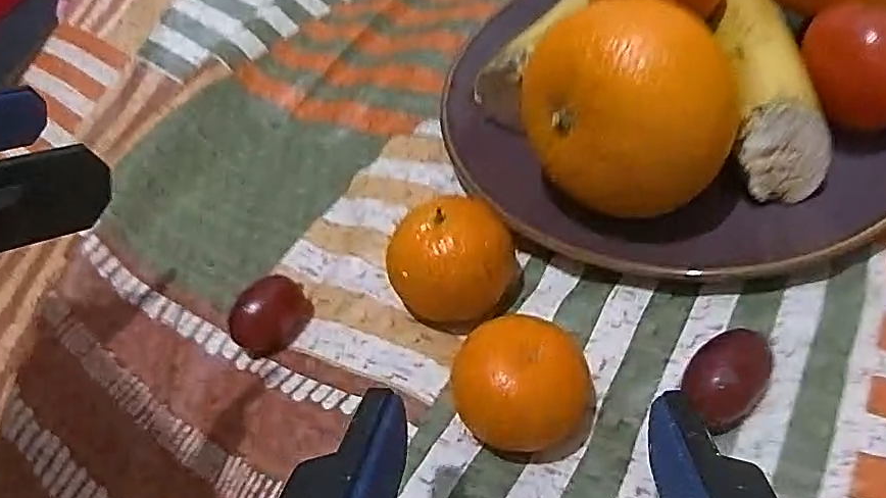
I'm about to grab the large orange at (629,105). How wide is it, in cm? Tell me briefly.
Around 6.2 cm, I'd say.
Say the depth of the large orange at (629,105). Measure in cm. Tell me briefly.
About 16.3 cm.
